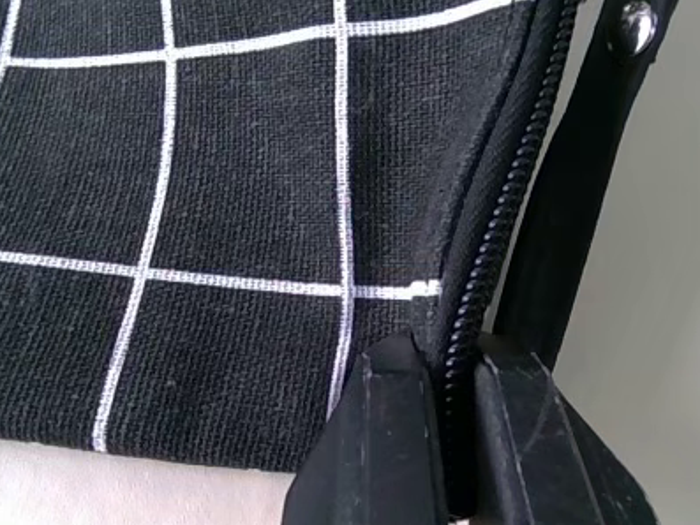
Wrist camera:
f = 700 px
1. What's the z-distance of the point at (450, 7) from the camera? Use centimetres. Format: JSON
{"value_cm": 11.1}
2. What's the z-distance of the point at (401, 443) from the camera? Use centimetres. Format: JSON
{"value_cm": 6.7}
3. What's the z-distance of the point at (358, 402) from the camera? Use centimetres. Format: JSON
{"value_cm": 7.3}
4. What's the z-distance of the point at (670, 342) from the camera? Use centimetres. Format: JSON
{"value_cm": 10.9}
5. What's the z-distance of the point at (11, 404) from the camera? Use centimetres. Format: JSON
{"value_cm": 11.9}
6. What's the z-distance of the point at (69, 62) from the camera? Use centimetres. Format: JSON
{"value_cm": 15.1}
